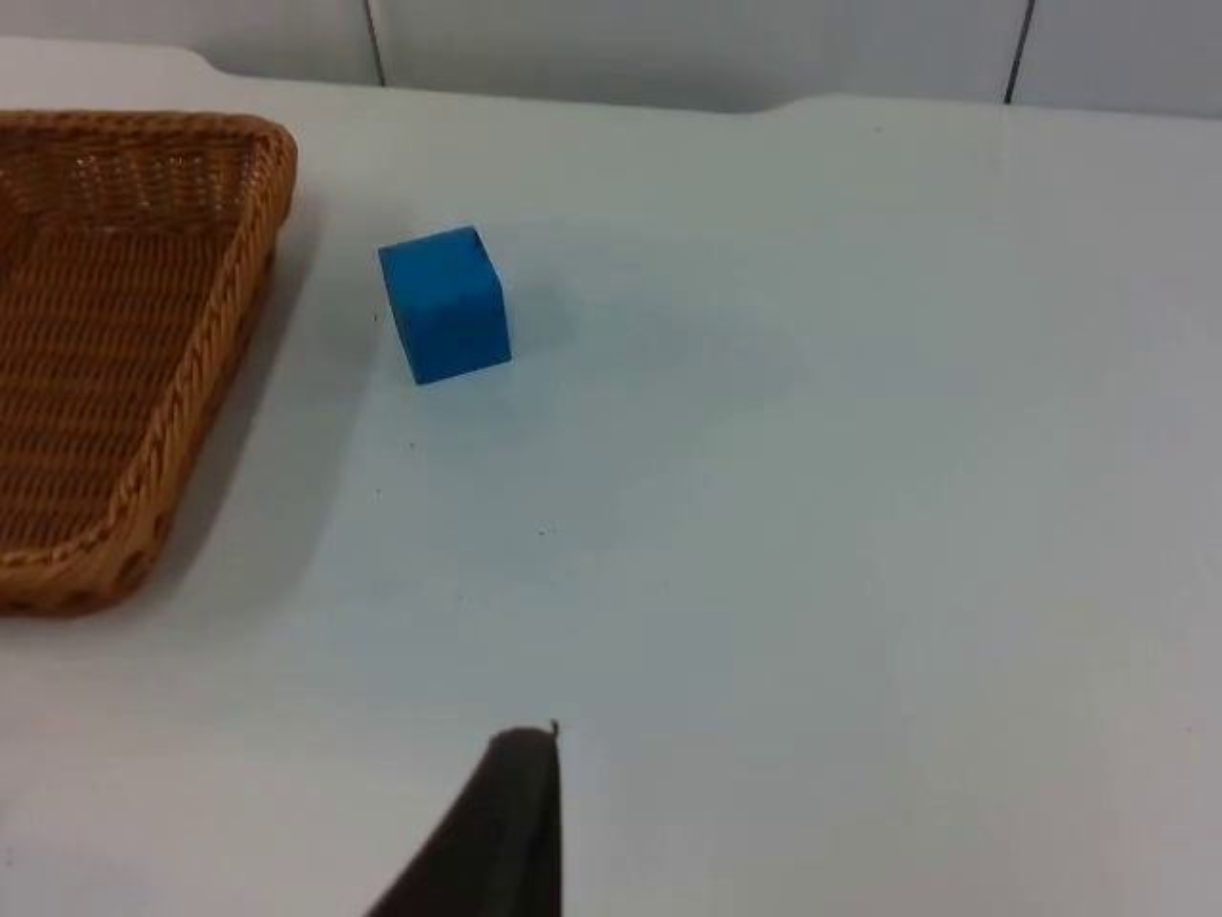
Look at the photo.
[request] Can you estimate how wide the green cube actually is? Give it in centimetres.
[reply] I don't see a green cube.
[request] How far should the jaws open to grab the blue cube? Give it in centimetres.
[reply] 5.2 centimetres
